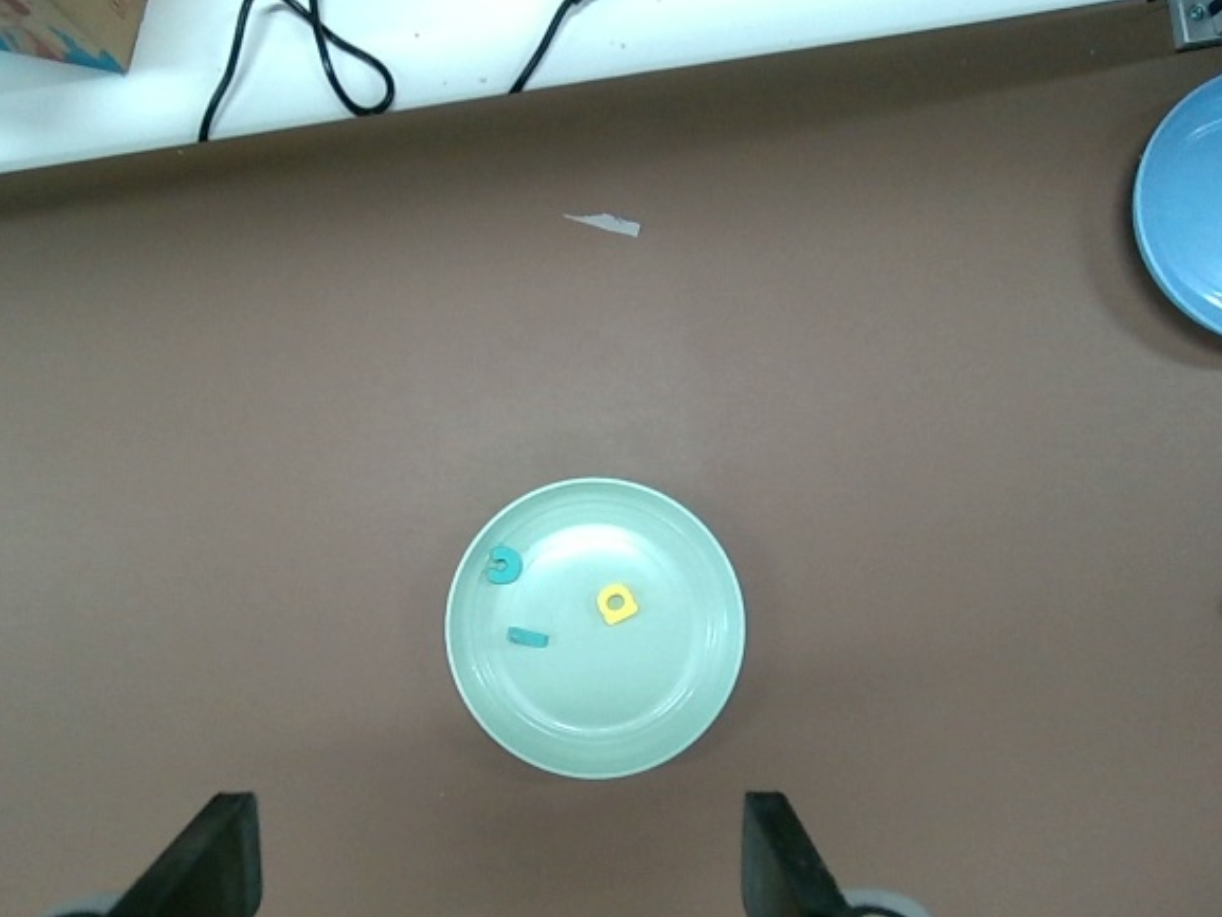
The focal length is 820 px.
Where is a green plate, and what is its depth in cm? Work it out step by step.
Location: (587, 697)
Edges: (528, 494), (661, 761)
Size in the image = √((661 - 528)² + (761 - 494)²) = 298 px
Real size ≈ 19.7 cm
Depth = focal length × real size / size in the image = 820 × 19.7 / 298 = 54.2 cm
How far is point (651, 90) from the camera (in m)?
0.590
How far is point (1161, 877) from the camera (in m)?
0.543
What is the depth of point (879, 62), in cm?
58.4
